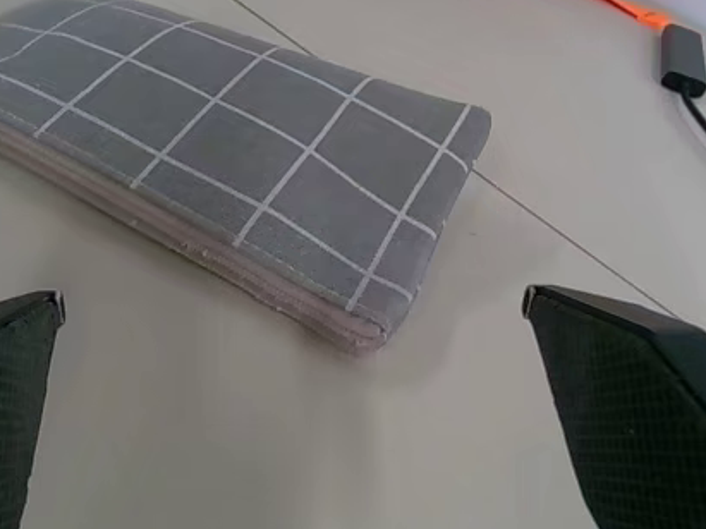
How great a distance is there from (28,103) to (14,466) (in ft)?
0.587

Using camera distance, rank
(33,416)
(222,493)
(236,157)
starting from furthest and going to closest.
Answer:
(236,157) → (222,493) → (33,416)

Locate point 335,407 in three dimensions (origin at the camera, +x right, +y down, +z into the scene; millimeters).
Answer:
(-5, 41, 196)

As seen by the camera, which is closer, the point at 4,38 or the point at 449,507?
the point at 449,507

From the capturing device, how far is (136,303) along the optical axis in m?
0.206

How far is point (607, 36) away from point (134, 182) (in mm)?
437

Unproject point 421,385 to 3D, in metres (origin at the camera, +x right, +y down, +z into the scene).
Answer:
(0.021, 0.037, 0.211)

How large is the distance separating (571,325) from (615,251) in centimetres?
22.4

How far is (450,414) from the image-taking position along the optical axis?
0.204 metres

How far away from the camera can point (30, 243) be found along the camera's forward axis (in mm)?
213

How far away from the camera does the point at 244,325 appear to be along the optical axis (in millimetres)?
210

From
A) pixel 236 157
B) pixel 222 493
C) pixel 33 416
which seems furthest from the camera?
pixel 236 157

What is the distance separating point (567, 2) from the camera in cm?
57.5

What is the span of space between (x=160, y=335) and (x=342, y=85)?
134 millimetres

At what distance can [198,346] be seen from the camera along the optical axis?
7.84 inches

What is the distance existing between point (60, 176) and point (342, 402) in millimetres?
119

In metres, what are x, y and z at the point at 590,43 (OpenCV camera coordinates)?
(0.169, -0.159, 0.510)

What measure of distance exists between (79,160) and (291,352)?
0.092m

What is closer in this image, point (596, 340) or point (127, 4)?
point (596, 340)

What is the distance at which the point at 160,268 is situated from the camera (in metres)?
0.220

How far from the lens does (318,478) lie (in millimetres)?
177

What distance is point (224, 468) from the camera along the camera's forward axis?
172 millimetres
